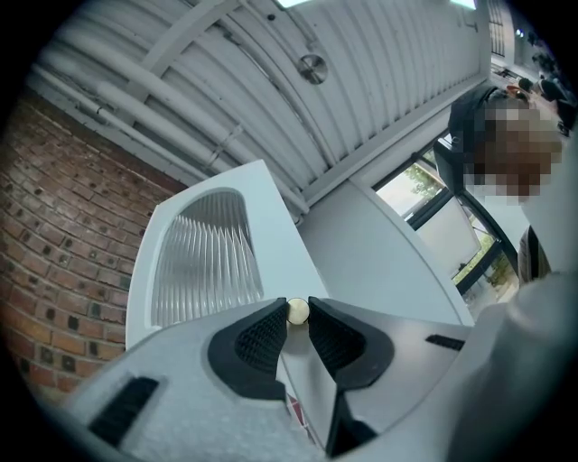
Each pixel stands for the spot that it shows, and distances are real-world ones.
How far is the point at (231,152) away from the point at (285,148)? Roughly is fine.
roughly 65 centimetres

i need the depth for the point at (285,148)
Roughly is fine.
roughly 121 centimetres

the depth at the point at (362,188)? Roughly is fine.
roughly 135 centimetres

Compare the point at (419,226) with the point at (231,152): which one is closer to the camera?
the point at (231,152)

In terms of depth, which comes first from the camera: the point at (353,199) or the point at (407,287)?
the point at (407,287)

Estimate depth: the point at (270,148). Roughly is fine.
roughly 115 centimetres

